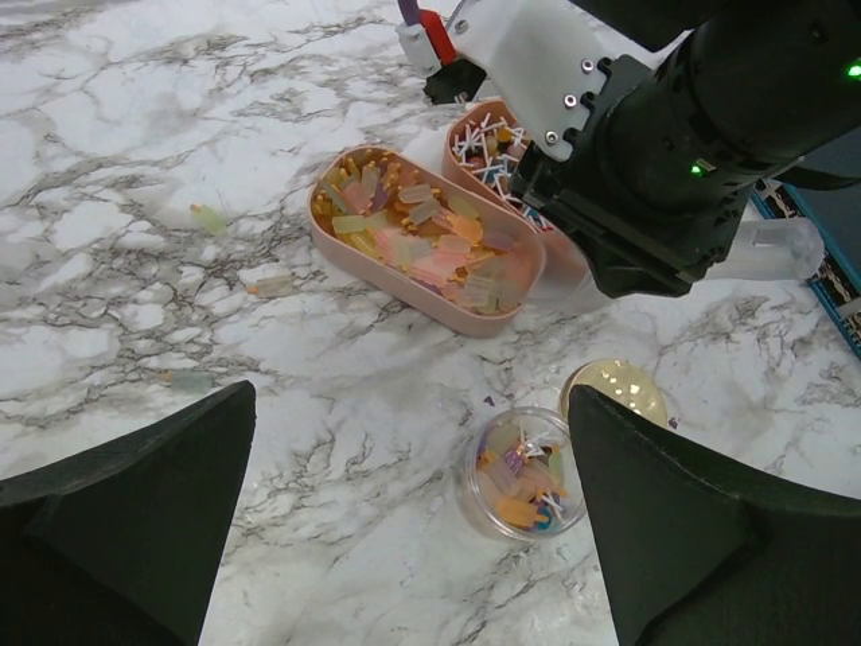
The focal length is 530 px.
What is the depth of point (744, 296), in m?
0.49
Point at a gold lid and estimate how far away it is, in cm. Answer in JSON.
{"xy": [614, 377], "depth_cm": 42.2}
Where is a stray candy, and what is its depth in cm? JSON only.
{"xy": [207, 218], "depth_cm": 43.7}
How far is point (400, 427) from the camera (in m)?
0.39
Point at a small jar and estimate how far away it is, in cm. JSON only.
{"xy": [521, 494], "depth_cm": 35.3}
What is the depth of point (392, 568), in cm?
35.4
